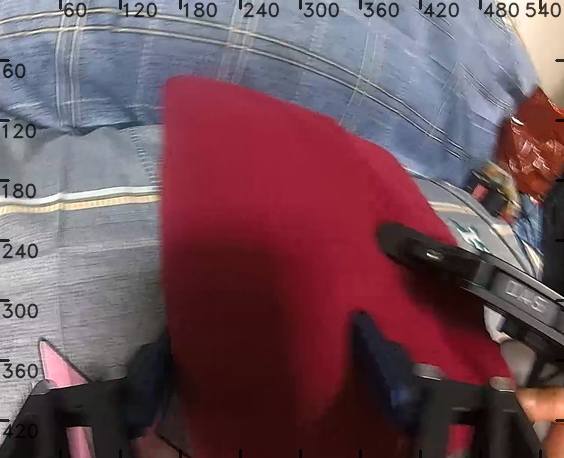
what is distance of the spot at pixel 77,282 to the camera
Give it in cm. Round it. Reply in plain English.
Maybe 12 cm.
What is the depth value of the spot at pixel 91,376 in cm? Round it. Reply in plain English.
10 cm.
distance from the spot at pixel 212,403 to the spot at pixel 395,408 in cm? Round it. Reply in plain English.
Around 6 cm.
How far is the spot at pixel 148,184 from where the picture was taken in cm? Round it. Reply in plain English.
19 cm, roughly.
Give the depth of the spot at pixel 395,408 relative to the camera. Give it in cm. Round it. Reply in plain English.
6 cm from the camera.
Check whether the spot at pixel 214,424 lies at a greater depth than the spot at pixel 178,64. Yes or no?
No
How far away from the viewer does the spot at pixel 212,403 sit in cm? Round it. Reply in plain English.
About 8 cm.
